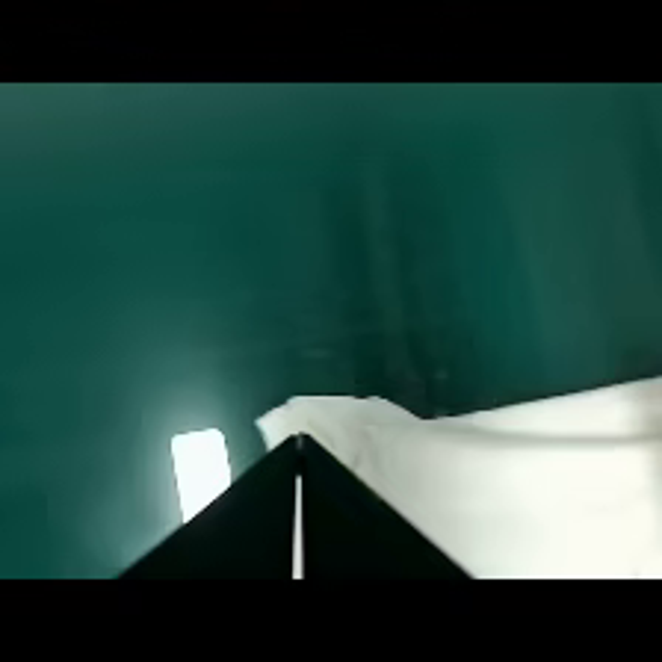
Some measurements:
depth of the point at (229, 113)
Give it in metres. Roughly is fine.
approximately 0.44 m
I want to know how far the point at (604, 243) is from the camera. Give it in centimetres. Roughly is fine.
approximately 44 cm
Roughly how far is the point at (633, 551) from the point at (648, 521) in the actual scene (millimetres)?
approximately 19 mm
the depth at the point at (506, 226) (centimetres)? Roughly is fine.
approximately 44 cm
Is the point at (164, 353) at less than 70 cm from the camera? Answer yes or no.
yes
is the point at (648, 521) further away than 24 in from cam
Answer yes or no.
no
